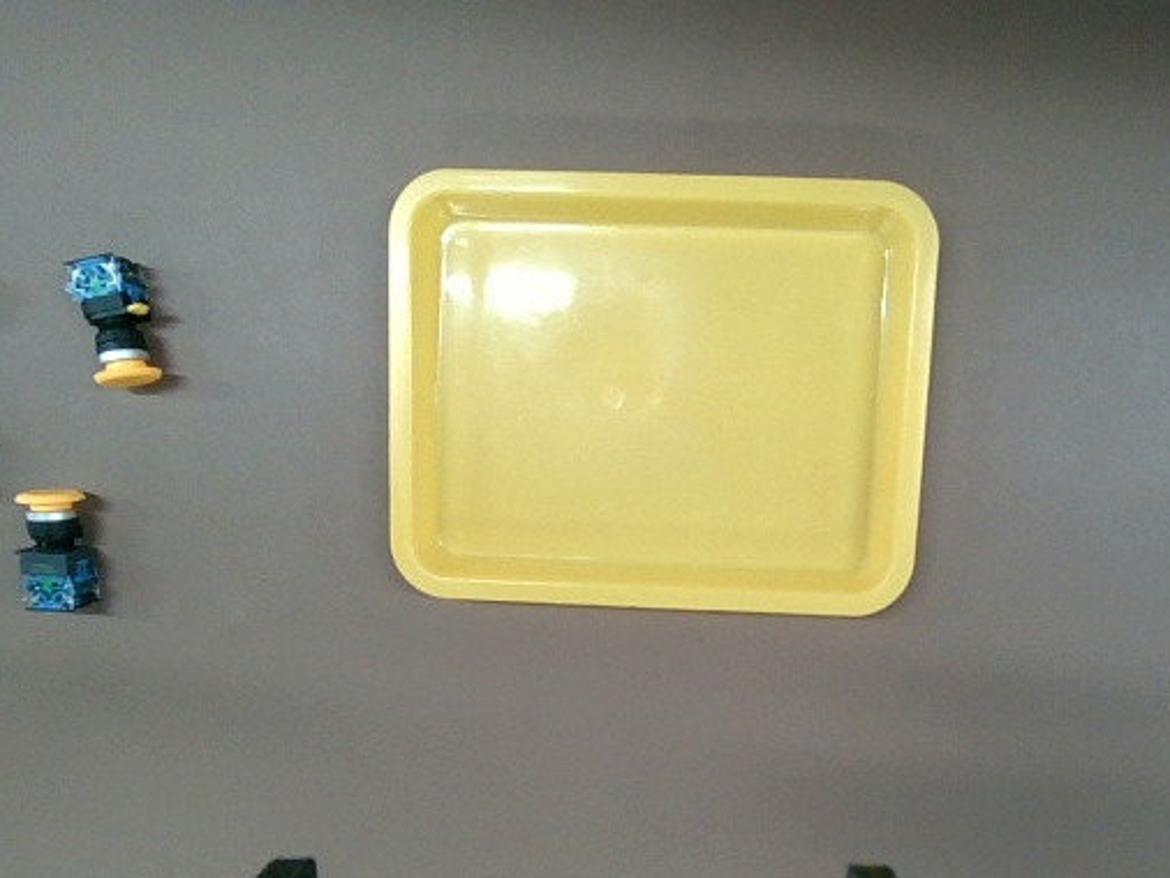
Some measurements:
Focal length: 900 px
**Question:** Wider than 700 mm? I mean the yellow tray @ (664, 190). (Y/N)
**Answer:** N

